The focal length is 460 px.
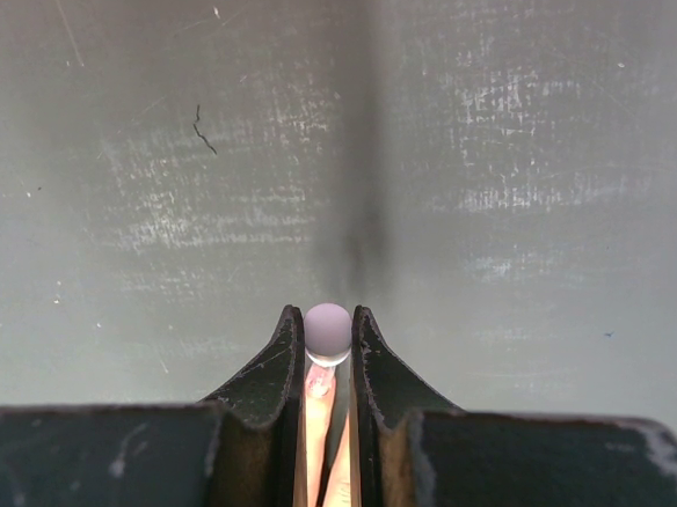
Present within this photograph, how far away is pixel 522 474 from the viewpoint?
0.103ft

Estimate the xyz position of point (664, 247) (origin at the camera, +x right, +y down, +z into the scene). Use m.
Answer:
(0.112, -0.002, 0.153)

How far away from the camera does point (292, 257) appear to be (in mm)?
171

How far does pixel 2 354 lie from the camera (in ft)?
0.69

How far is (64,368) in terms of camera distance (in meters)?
0.21

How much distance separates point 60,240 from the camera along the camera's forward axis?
7.07 inches

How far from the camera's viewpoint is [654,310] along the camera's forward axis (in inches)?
6.44

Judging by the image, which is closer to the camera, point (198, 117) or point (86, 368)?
point (198, 117)

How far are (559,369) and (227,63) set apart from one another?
167 mm

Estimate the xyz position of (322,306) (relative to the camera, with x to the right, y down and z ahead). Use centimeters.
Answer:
(-0.5, 1.6, 13.8)

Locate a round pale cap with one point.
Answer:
[328, 332]

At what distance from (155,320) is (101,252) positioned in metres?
0.04

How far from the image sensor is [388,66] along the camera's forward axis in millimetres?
138

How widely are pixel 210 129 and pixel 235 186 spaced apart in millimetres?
21

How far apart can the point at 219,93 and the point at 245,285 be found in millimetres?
72

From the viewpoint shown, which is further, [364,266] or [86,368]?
[86,368]

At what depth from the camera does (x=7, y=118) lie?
0.16 metres

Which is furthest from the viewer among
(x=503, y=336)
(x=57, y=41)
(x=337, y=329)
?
(x=503, y=336)
